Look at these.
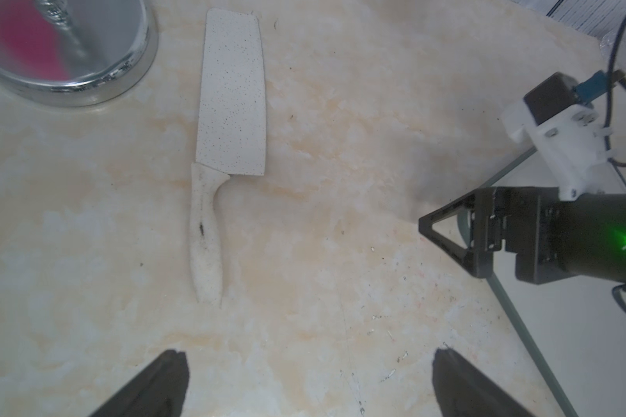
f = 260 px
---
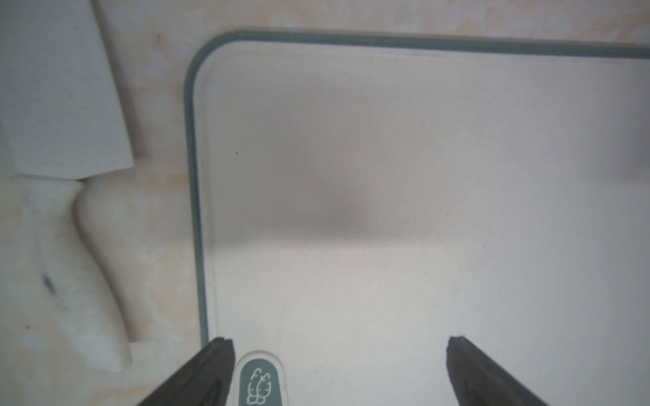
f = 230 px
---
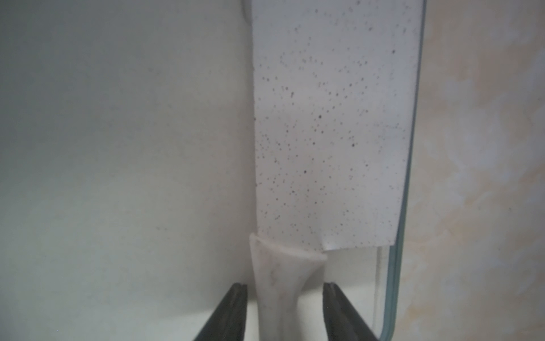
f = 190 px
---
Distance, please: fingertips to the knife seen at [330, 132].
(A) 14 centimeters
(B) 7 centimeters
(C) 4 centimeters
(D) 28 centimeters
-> B
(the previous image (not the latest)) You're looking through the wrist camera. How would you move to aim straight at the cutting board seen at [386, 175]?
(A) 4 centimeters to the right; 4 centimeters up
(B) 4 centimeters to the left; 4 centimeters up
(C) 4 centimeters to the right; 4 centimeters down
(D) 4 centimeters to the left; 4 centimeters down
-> A
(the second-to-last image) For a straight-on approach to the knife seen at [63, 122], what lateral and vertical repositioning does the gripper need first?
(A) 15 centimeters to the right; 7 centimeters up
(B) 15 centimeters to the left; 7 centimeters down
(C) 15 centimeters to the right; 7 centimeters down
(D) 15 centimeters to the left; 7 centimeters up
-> D
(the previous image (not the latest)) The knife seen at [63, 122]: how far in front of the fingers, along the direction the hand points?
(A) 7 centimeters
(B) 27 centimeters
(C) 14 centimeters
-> A
